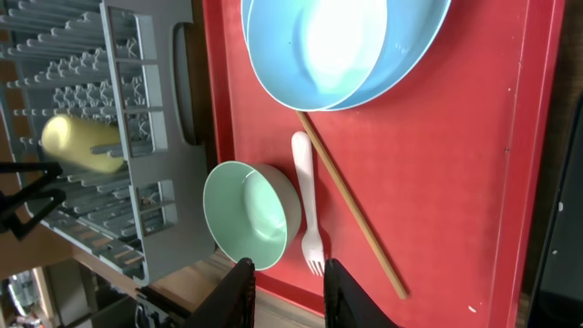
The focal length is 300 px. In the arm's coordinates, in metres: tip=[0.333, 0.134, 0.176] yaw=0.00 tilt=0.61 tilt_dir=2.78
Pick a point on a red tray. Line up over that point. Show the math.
Red tray: pixel (434, 148)
Spot straight below the gripper: (412, 164)
Offset right in the image: about 0.015 m
Offset up in the image: about 0.014 m
Image right, in the arm's axes = (cos(yaw), sin(yaw)) = (cos(0.00), sin(0.00)) = (1.000, 0.000)
Image up, in the arm's axes = (-sin(yaw), cos(yaw)) = (0.000, 1.000)
Move = offset right * image right + offset up * image up = 0.015 * (1.000, 0.000) + 0.014 * (0.000, 1.000) = (0.015, 0.014) m
Target = tip + move = (0.333, 0.134) + (0.015, 0.014) = (0.348, 0.148) m
Distance to move = sqrt(0.015^2 + 0.014^2) = 0.021 m
Lined up already (within 0.02 m)? 0.021 >= 0.02, so no
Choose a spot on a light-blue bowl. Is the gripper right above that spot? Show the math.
Light-blue bowl: pixel (415, 17)
Spot straight below the gripper: (412, 164)
Offset right in the image: about -0.004 m
Offset up in the image: about 0.110 m
Image right, in the arm's axes = (cos(yaw), sin(yaw)) = (cos(0.00), sin(0.00)) = (1.000, 0.000)
Image up, in the arm's axes = (-sin(yaw), cos(yaw)) = (0.000, 1.000)
Move = offset right * image right + offset up * image up = -0.004 * (1.000, 0.000) + 0.110 * (0.000, 1.000) = (-0.004, 0.110) m
Target = tip + move = (0.333, 0.134) + (-0.004, 0.110) = (0.329, 0.244) m
Distance to move = sqrt((-0.004)^2 + 0.110^2) = 0.110 m
Lined up (within 0.02 m)? 0.110 >= 0.02, so no
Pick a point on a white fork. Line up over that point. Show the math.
White fork: pixel (312, 247)
Spot straight below the gripper: (412, 164)
Offset right in the image: about -0.089 m
Offset up in the image: about -0.100 m
Image right, in the arm's axes = (cos(yaw), sin(yaw)) = (cos(0.00), sin(0.00)) = (1.000, 0.000)
Image up, in the arm's axes = (-sin(yaw), cos(yaw)) = (0.000, 1.000)
Move = offset right * image right + offset up * image up = -0.089 * (1.000, 0.000) + (-0.100) * (0.000, 1.000) = (-0.089, -0.100) m
Target = tip + move = (0.333, 0.134) + (-0.089, -0.100) = (0.244, 0.034) m
Distance to move = sqrt((-0.089)^2 + (-0.100)^2) = 0.134 m
Lined up already (within 0.02 m)? 0.134 >= 0.02, so no
